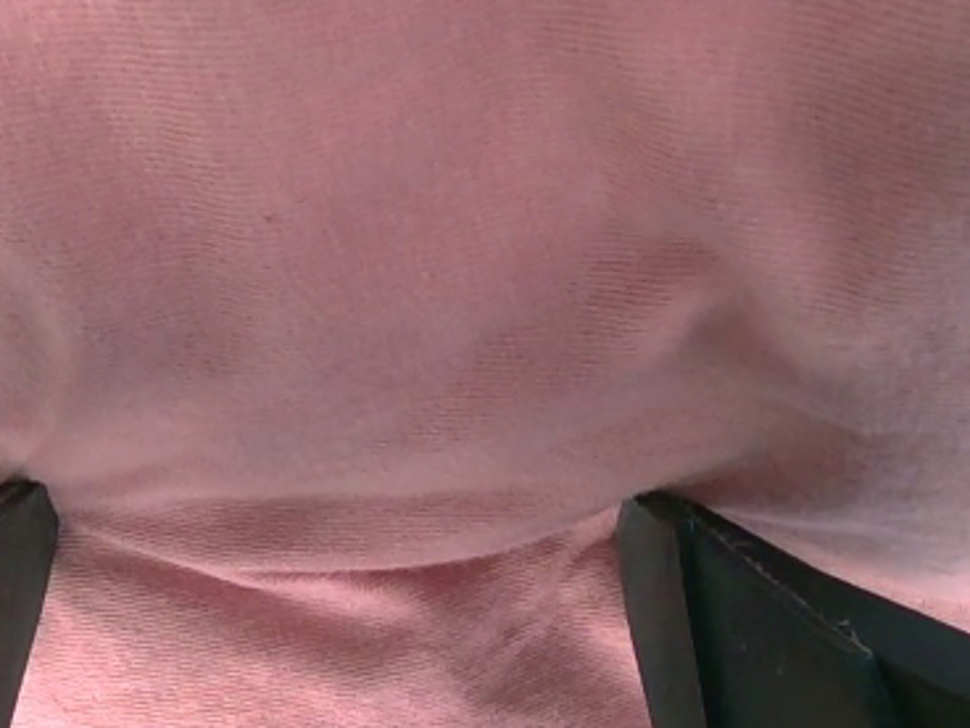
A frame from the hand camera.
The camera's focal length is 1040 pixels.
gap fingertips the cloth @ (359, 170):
6.3 centimeters.
